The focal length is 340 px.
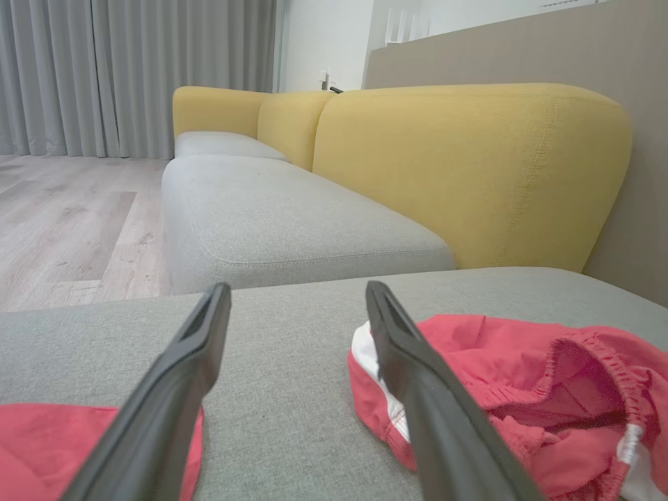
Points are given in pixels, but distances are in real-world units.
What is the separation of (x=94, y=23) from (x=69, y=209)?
206.2 cm

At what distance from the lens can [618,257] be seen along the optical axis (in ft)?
2.686

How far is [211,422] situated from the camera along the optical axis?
200 millimetres

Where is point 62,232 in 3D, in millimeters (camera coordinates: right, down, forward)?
(-1160, -83, 1316)

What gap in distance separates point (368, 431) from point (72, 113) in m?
3.654

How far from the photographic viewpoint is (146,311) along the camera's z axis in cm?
30.7

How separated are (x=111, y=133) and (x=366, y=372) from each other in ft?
11.730

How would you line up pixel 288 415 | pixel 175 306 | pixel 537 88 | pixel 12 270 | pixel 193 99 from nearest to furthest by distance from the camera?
pixel 288 415 → pixel 175 306 → pixel 537 88 → pixel 12 270 → pixel 193 99

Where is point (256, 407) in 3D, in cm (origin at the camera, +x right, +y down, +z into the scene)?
(-5.1, 10.5, 21.6)

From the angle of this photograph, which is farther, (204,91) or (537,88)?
(204,91)

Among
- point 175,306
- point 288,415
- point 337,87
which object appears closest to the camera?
point 288,415

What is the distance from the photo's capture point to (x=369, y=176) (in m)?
1.174

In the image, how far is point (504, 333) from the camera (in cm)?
27.6

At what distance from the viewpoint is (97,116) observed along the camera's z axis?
9.237 ft

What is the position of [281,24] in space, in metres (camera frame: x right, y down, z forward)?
(-0.464, -1.991, 2.995)

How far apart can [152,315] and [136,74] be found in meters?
3.401

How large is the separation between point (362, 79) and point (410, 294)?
5.556 feet

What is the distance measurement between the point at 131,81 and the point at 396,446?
3604 mm

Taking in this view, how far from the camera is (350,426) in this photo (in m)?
0.214

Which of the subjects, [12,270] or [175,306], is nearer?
[175,306]

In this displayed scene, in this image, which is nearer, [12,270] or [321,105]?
[12,270]

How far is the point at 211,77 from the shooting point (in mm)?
3116

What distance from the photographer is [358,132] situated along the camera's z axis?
1.240 meters
